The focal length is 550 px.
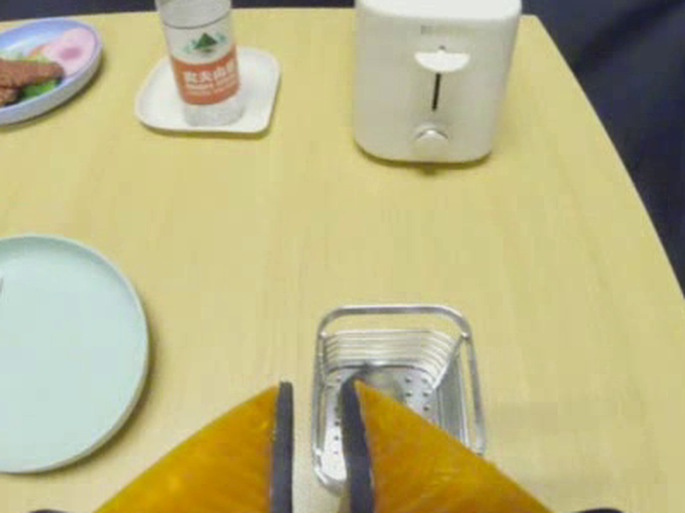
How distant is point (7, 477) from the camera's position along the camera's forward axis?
0.285 meters

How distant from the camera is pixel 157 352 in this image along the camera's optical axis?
0.360 meters

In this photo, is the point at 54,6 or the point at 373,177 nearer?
the point at 373,177

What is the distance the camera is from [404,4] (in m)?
0.330

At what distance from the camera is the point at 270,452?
0.369 ft

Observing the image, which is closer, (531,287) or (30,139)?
(531,287)

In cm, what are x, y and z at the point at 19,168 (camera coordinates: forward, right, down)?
(46.1, -31.0, -8.3)

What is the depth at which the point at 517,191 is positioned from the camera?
1.466 ft

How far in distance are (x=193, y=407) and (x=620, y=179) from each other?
40.8cm

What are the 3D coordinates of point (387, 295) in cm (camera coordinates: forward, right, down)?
(39.3, 3.1, 3.3)

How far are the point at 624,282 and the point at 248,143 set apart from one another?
1.147ft

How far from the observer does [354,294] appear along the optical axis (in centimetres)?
39.4

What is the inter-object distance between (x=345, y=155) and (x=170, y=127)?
0.166 m

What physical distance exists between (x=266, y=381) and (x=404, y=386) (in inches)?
3.43

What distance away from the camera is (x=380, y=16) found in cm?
33.9

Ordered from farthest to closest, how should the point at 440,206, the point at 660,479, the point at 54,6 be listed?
the point at 54,6 → the point at 440,206 → the point at 660,479

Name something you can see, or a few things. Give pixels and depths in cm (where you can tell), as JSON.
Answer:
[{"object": "pale green plate", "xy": [54, 381], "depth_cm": 33.3}, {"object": "white toaster", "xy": [435, 55], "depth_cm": 34.8}, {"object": "wire cutlery holder", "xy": [397, 330]}, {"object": "water bottle", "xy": [196, 12]}]

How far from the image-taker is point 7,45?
0.556m
